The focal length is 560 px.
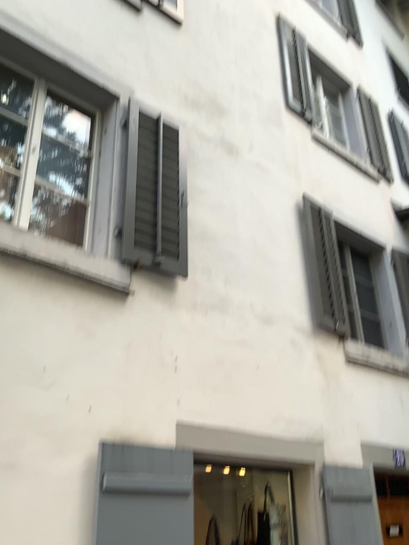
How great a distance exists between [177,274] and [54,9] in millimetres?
2138

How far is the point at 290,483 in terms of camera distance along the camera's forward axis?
454 cm

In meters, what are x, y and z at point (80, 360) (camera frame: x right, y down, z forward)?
(-0.71, 0.51, 3.25)

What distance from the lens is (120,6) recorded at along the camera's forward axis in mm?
4590

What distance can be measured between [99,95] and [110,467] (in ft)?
8.72

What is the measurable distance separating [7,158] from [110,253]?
37.4 inches

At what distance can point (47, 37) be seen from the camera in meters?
3.85

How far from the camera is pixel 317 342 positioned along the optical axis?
16.5 ft

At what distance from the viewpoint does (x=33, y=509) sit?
2.79 meters

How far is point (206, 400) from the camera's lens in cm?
388

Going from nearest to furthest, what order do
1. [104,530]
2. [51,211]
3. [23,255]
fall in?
[104,530] → [23,255] → [51,211]

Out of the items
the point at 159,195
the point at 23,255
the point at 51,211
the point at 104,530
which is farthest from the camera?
the point at 159,195

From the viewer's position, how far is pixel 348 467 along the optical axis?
4.63m

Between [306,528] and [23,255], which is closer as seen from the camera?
[23,255]

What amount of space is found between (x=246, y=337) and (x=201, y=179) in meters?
1.34

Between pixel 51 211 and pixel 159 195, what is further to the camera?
pixel 159 195

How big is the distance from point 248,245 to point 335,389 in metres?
1.46

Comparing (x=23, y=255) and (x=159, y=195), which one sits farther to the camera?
(x=159, y=195)

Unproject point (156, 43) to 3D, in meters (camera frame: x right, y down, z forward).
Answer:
(-0.41, -2.00, 4.81)

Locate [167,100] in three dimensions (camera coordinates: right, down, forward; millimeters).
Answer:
(-308, -1434, 4628)

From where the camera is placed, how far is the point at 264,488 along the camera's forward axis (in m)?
4.51

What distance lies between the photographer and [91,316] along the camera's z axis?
11.2 ft

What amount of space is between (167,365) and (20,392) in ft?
3.52
